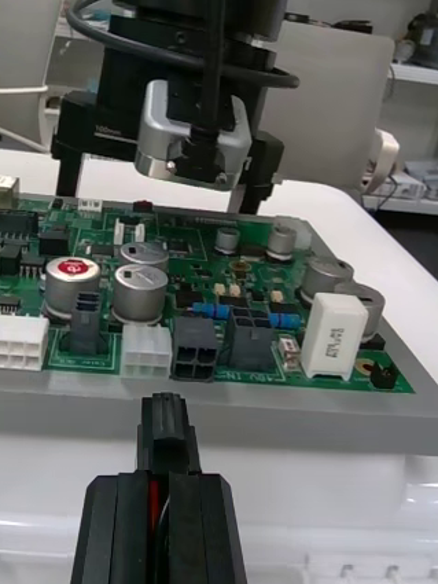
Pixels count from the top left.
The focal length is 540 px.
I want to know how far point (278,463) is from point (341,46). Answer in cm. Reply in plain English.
The segment joining point (278,463) and point (341,46) has a length of 179.8 centimeters.
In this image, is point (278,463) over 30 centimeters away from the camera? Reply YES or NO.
NO
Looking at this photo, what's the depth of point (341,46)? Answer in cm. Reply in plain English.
Point (341,46) sits 171.1 centimeters from the camera.
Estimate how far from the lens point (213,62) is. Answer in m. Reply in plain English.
Along the camera's viewing axis, point (213,62) is 0.171 meters out.
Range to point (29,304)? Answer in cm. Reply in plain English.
The estimated depth of point (29,304) from the camera is 18.0 centimeters.
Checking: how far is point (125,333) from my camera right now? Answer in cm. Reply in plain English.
Seen from the camera, point (125,333) lies at a depth of 15.5 centimeters.
